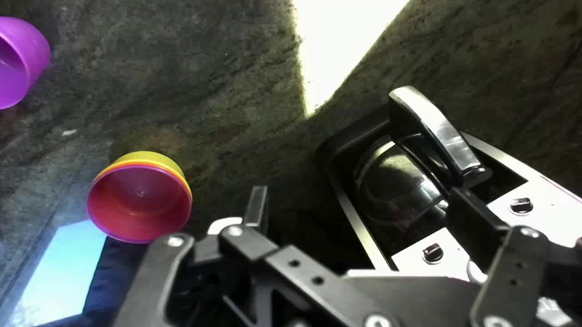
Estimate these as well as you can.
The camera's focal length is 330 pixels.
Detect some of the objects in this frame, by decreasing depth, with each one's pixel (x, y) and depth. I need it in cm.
pink bowl: [138, 203]; 45.7 cm
yellow bowl: [152, 158]; 40.8 cm
purple cup: [25, 52]; 29.3 cm

